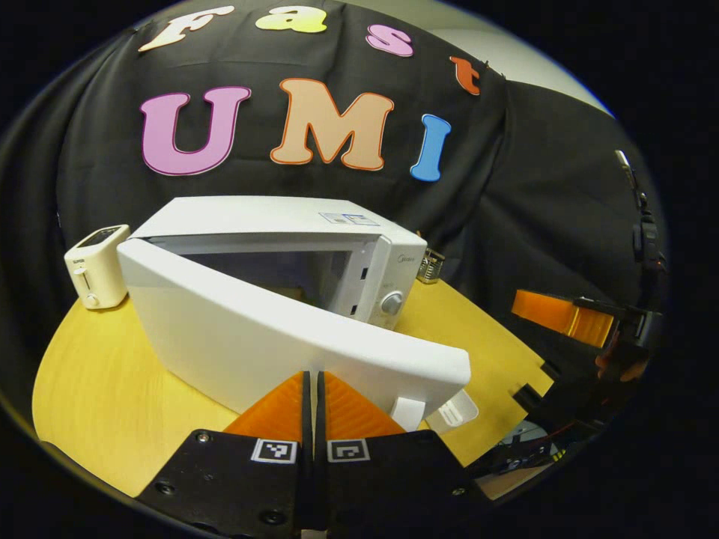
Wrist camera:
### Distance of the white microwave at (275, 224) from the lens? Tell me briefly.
Close to 28cm.

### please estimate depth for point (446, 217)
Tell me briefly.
Depth: 86cm.

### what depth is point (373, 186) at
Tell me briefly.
Roughly 68cm.

